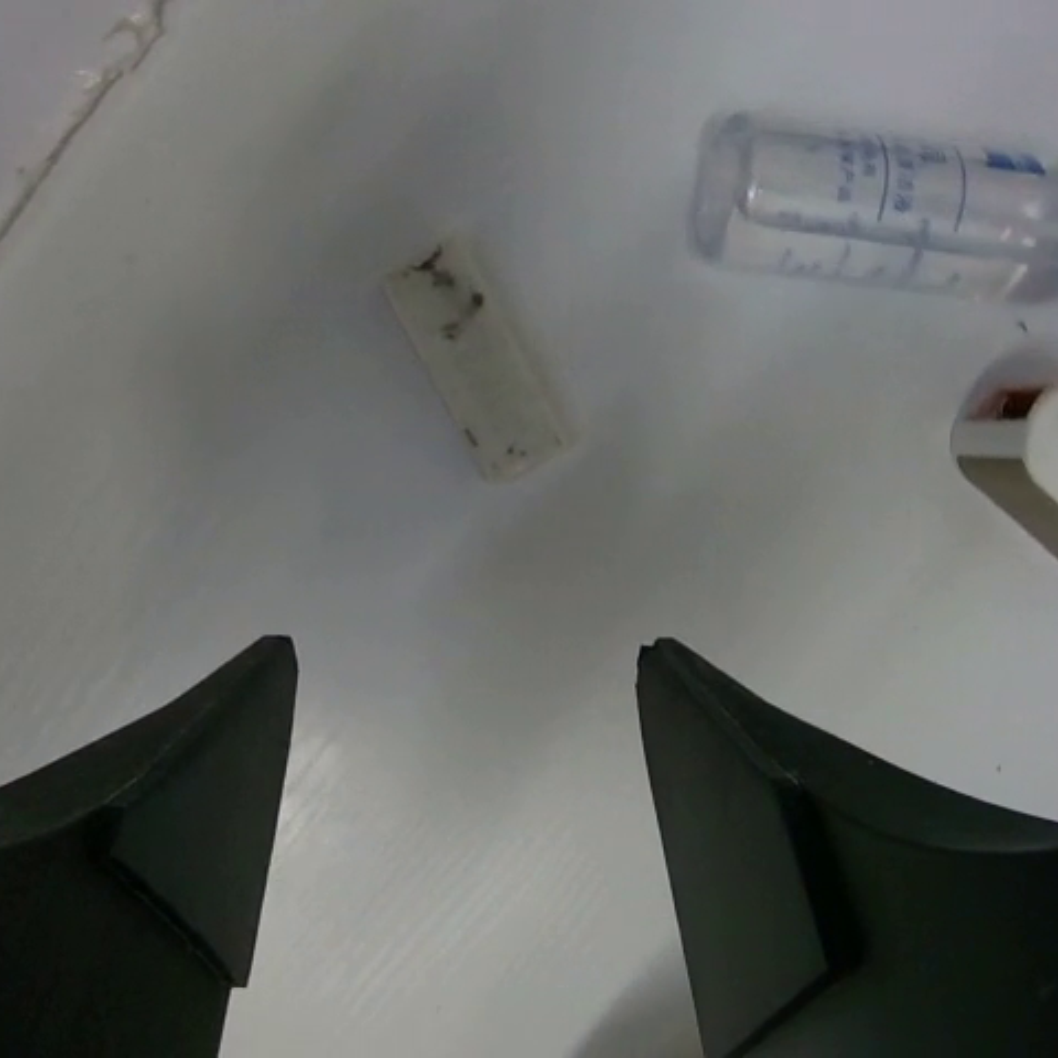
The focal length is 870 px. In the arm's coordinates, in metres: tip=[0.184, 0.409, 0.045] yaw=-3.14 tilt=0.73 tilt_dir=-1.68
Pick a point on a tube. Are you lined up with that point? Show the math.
Tube: pixel (893, 210)
Where the gripper would land if it went straight down: (440, 595)
Offset right in the picture ≈ 0.096 m
Offset up in the picture ≈ 0.086 m
Picture right, in the arm's axes = (cos(yaw), sin(yaw)) = (cos(-3.14), sin(-3.14)) = (-1.000, -0.002)
Picture up, in the arm's axes = (-sin(yaw), cos(yaw)) = (0.002, -1.000)
Move = offset right × picture right + offset up × picture up = 0.096 × (-1.000, -0.002) + 0.086 × (0.002, -1.000) = (-0.096, -0.086) m
New position = tip + move = (0.184, 0.409) + (-0.096, -0.086) = (0.088, 0.323) m
Distance to move = √((-0.096)² + (-0.086)²) = 0.129 m
Lined up (within 0.02 m)? 0.129 ≥ 0.02, so no
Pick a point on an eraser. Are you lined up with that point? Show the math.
Eraser: pixel (481, 364)
Where the gripper would land if it went straight down: (440, 595)
Offset right in the picture ≈ 0.010 m
Offset up in the picture ≈ 0.054 m
Picture right, in the arm's axes = (cos(yaw), sin(yaw)) = (cos(-3.14), sin(-3.14)) = (-1.000, -0.002)
Picture up, in the arm's axes = (-sin(yaw), cos(yaw)) = (0.002, -1.000)
Move = offset right × picture right + offset up × picture up = 0.010 × (-1.000, -0.002) + 0.054 × (0.002, -1.000) = (-0.010, -0.054) m
New position = tip + move = (0.184, 0.409) + (-0.010, -0.054) = (0.174, 0.355) m
Distance to move = √((-0.010)² + (-0.054)²) = 0.055 m
Lined up (within 0.02 m)? 0.055 ≥ 0.02, so no
